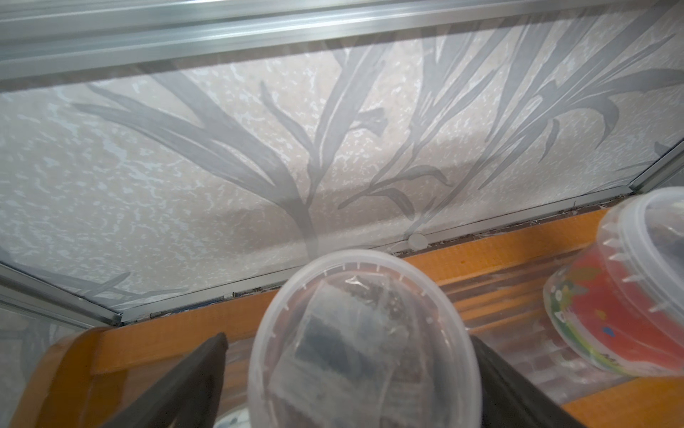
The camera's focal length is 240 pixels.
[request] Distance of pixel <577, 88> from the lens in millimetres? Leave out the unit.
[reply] 345
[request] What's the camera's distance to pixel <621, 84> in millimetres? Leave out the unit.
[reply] 361
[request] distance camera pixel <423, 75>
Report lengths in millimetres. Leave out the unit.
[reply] 270
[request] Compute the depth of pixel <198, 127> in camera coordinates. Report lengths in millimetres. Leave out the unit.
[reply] 247
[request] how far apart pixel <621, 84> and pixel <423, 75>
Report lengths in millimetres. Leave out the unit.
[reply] 344
